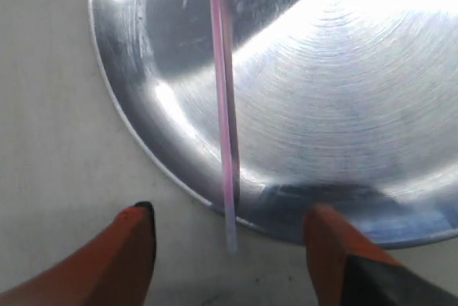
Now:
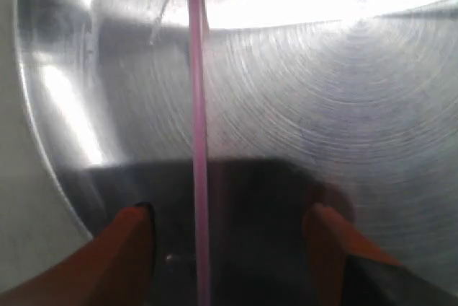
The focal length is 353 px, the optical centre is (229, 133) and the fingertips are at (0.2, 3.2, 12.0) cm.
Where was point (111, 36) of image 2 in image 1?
[155, 4]
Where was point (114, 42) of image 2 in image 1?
[157, 9]
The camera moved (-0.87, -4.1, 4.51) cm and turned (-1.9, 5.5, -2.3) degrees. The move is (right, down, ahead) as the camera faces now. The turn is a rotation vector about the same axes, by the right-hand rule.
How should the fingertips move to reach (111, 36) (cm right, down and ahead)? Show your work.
In image 1: (155, 4)
Lens distortion: small
Without the rotation = (155, 4) rotated by (1.9, -5.5, 2.3) degrees = (123, -17)
Disparity in y = -17 − 36 = -53 px
Pixels from centre = -17 − 133 = -150 px
Depth = (focal length × move down − pixels from centre × move ahead) / disparity = (353 × (-4.1) − (-150) × 4.51) / (-53) = (-1447.3 − (-676.5)) / (-53) = -770.8 / (-53) = 14.5 cm
Right of the camera = (x − centre x) × depth / focal length = (111 − 229) × 14.5 / 353 = -4.8 cm
Down from the camera = (y − centre y) × depth / focal length = (36 − 133) × 14.5 / 353 = -4.0 cm
From the fingertips = (right, down, depth) − fingertips = (-4.8, -4.0, 14.5) − (0.2, 3.2, 12.0) = (-5.0, -7.2, 2.5) cm
Would closing now pinch that exact spot? no
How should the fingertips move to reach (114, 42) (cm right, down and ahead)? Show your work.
In image 1: (157, 9)
Lens distortion: small
Without the rotation = (157, 9) rotated by (1.9, -5.5, 2.3) degrees = (125, -11)
Disparity in y = -11 − 42 = -53 px
Pixels from centre = -11 − 133 = -144 px
Depth = (focal length × move down − pixels from centre × move ahead) / disparity = (353 × (-4.1) − (-144) × 4.51) / (-53) = (-1447.3 − (-649.44)) / (-53) = -797.86 / (-53) = 15.1 cm
Right of the camera = (x − centre x) × depth / focal length = (114 − 229) × 15.1 / 353 = -4.9 cm
Down from the camera = (y − centre y) × depth / focal length = (42 − 133) × 15.1 / 353 = -3.9 cm
From the fingertips = (right, down, depth) − fingertips = (-4.9, -3.9, 15.1) − (0.2, 3.2, 12.0) = (-5.1, -7.1, 3.1) cm
Would closing now pinch that exact spot? no
